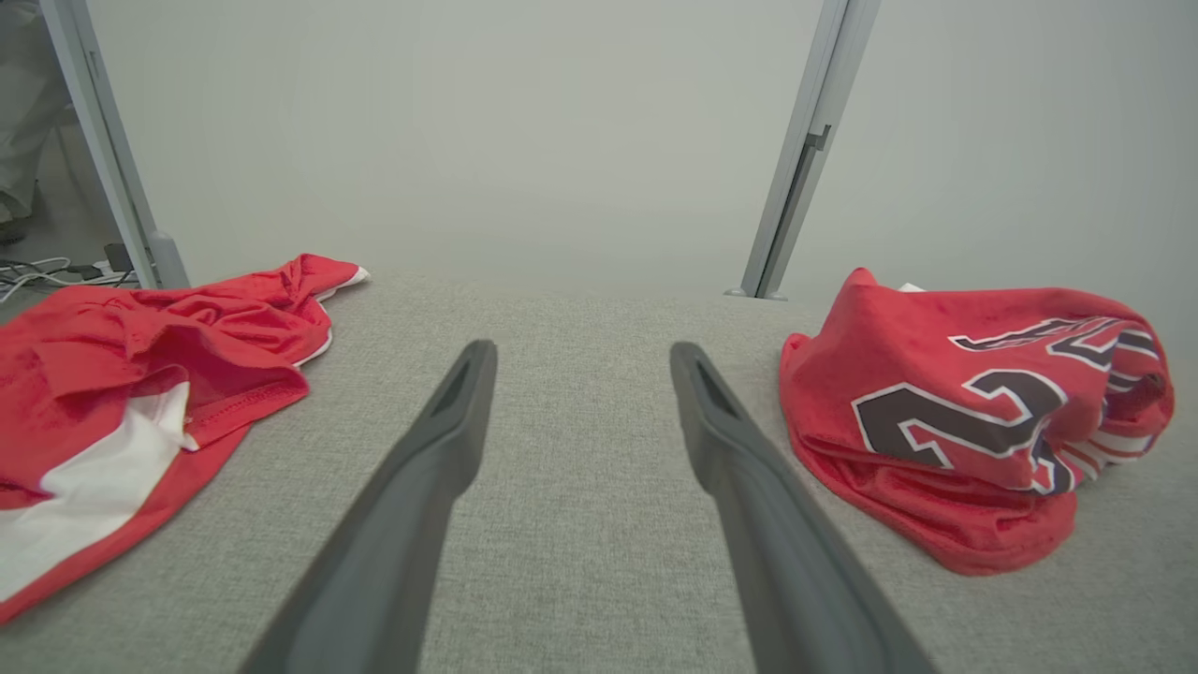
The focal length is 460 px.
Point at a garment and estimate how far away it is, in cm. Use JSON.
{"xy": [971, 399], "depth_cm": 18.9}
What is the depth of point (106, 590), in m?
0.16
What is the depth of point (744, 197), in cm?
67.7
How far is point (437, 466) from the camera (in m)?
0.07
